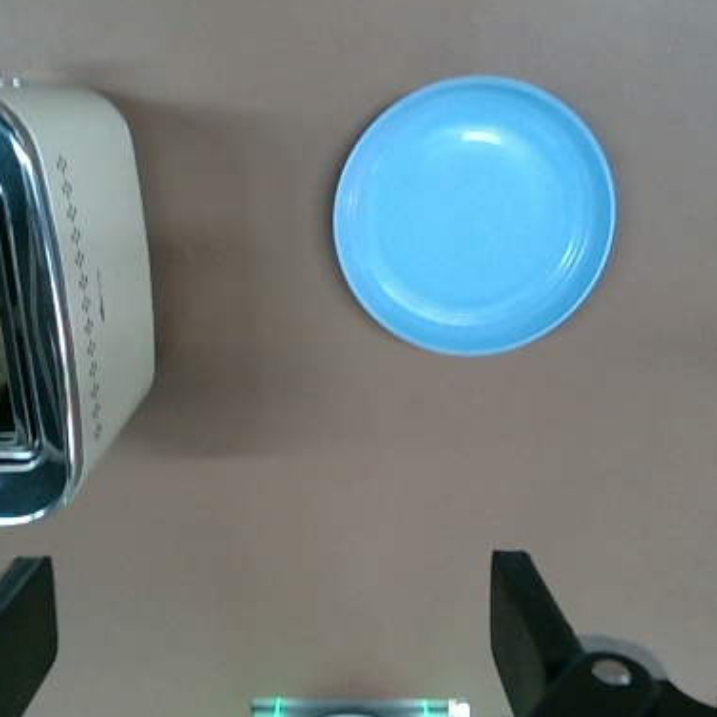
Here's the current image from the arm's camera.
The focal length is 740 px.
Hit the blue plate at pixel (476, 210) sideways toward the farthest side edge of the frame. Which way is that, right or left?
Left

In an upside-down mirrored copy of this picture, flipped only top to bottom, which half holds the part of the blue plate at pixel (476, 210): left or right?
Right

